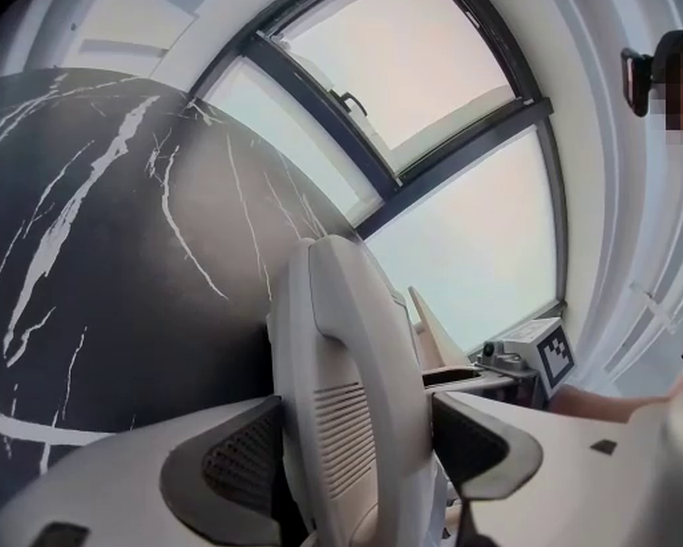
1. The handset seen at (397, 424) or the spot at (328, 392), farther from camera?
The spot at (328, 392).
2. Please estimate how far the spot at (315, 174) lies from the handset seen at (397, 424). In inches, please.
35.9 inches.
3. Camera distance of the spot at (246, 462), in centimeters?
6.2 centimeters.
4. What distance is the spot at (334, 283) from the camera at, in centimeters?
10.7 centimeters.
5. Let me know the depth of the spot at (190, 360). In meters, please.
0.093 meters.
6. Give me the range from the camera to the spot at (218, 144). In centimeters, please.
26.3 centimeters.
